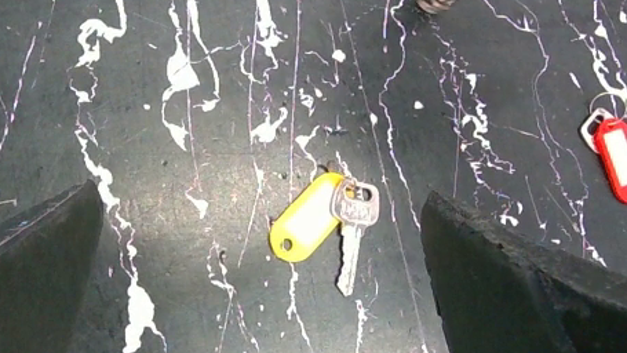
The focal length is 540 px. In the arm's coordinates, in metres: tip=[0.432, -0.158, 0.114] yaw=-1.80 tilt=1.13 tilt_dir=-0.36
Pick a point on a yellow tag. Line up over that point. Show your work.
Yellow tag: at (309, 218)
Going straight down, the gripper lands at: (206, 224)
Gap right in the image ≈ 0.047 m
Gap up in the image ≈ 0.004 m
Image right, in the arm's axes = (cos(yaw), sin(yaw)) = (cos(-1.80), sin(-1.80)) = (-0.227, -0.974)
Image up, in the arm's axes = (-sin(yaw), cos(yaw)) = (0.974, -0.227)
Move = gap right × image right + gap up × image up = 0.047 × (-0.227, -0.974) + 0.004 × (0.974, -0.227) = (-0.007, -0.047) m
Goal = tip + move = (0.432, -0.158) + (-0.007, -0.047) = (0.425, -0.205) m
Length of the move = √((-0.007)² + (-0.047)²) = 0.048 m
Lined up before moving (within 0.02 m)? 0.048 ≥ 0.02, so no
